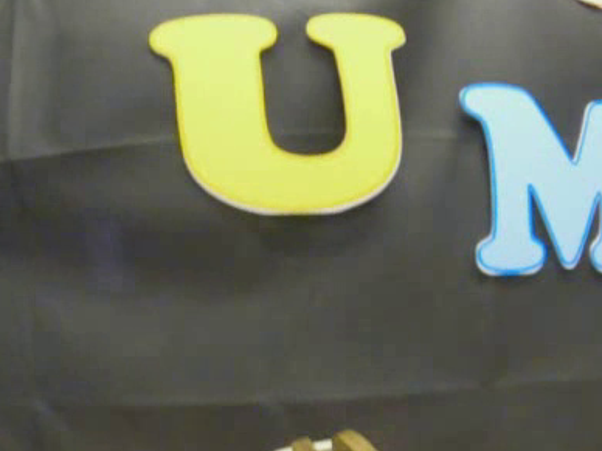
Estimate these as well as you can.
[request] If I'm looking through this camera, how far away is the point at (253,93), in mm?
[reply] 675mm.
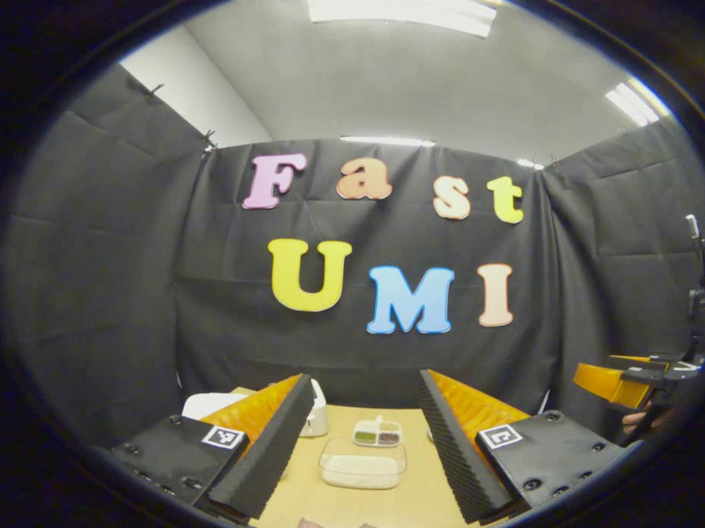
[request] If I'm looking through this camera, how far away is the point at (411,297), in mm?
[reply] 975mm.
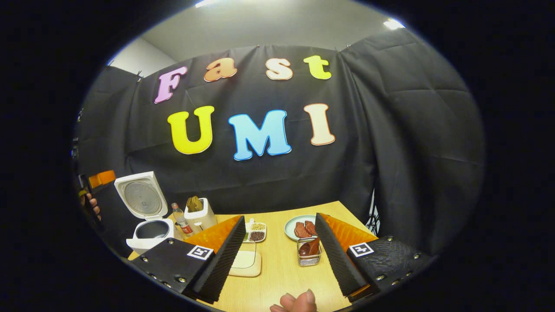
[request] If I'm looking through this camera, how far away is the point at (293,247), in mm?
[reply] 445mm.
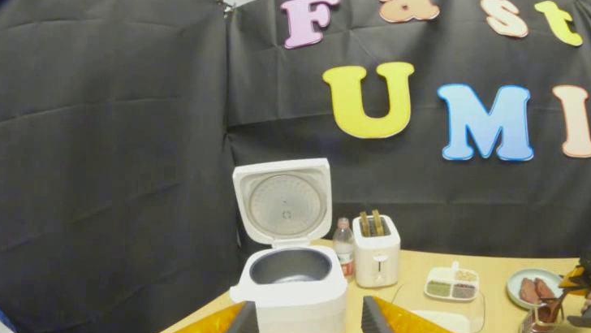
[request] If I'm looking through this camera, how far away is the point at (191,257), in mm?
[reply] 1023mm.
